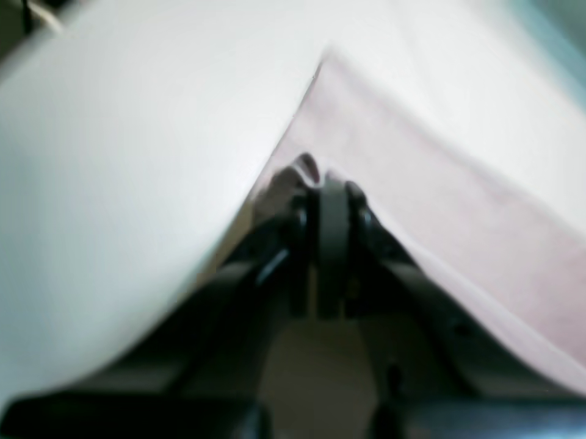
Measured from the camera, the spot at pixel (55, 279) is 8 inches away.
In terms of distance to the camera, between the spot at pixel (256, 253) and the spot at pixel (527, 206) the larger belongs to the spot at pixel (527, 206).
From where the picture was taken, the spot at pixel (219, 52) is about 12 inches away.
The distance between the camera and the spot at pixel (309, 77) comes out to 13 inches.
